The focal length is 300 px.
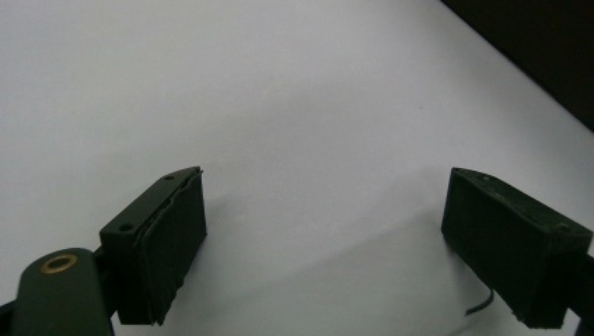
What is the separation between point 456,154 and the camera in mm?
113

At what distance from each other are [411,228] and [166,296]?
0.075 metres

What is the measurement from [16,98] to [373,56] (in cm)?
15.6

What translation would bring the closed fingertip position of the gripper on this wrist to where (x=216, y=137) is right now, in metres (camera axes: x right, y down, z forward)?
(-0.041, -0.018, 0.005)

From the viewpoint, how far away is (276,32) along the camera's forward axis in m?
0.145

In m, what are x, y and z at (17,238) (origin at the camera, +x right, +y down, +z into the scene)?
(-0.092, 0.024, 0.100)

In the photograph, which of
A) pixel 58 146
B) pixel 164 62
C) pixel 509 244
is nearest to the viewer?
pixel 509 244

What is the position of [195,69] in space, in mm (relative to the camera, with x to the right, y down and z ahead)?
(-45, -44, 135)

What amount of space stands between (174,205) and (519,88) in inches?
5.57

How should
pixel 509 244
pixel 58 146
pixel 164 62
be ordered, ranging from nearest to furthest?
pixel 509 244 < pixel 58 146 < pixel 164 62

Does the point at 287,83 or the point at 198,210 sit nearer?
the point at 198,210

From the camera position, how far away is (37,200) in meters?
0.106

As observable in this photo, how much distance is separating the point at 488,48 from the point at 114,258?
16.4 centimetres

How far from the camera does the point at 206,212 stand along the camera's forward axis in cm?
10.4

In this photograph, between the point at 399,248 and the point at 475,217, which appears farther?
the point at 399,248

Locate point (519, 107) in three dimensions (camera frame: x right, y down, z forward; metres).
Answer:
(0.091, -0.025, 0.122)

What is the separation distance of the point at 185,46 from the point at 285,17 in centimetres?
5.0

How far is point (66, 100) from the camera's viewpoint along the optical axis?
0.127 metres

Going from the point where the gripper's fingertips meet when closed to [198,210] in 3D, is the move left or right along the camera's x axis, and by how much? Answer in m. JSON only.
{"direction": "left", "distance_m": 0.038}

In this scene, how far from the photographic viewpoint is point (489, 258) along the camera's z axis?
0.072 m

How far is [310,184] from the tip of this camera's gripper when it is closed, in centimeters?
0.7

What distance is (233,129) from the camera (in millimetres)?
119

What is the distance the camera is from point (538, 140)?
11.5 cm

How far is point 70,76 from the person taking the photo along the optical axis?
13.4 cm

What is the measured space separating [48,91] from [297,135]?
0.361 ft

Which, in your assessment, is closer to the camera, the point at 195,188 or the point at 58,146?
the point at 195,188

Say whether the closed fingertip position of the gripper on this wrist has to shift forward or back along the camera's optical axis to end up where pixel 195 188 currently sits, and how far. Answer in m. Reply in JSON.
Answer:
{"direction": "back", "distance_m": 0.030}
